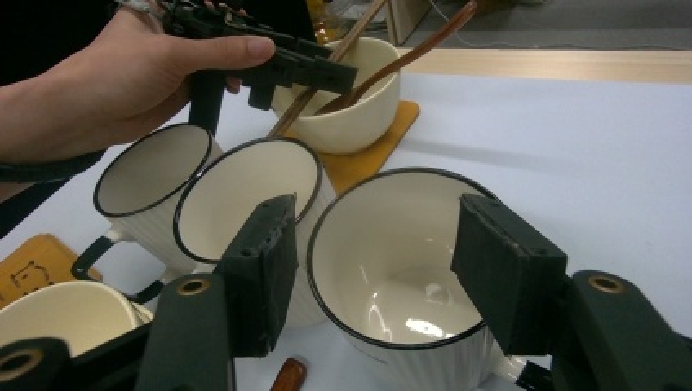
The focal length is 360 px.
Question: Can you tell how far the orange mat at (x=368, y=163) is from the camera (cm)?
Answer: 31.7 cm

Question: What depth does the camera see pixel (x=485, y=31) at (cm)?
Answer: 167.2 cm

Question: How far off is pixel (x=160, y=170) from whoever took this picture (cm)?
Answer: 28.3 cm

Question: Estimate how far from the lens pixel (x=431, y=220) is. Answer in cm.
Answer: 19.2 cm

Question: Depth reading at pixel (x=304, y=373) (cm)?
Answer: 21.5 cm

